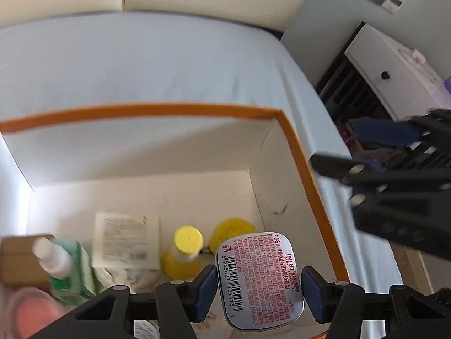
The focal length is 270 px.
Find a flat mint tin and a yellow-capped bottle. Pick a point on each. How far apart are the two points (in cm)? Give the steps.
Flat mint tin: pixel (261, 274), depth ≈ 13.3 cm
Yellow-capped bottle: pixel (186, 252), depth ≈ 19.3 cm
Difference across the image ≈ 5.6 cm
Depth difference = 19.3 - 13.3 = 6.0 cm
Distance = √(difference across the image² + depth difference²) = √(5.6² + 6.0²) = 8.2 cm
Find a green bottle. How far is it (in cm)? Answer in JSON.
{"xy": [65, 266], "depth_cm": 15.1}
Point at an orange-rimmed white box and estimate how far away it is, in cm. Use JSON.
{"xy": [137, 108], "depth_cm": 20.6}
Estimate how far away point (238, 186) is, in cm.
33.6
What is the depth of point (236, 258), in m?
0.135
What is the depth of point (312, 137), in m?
0.449
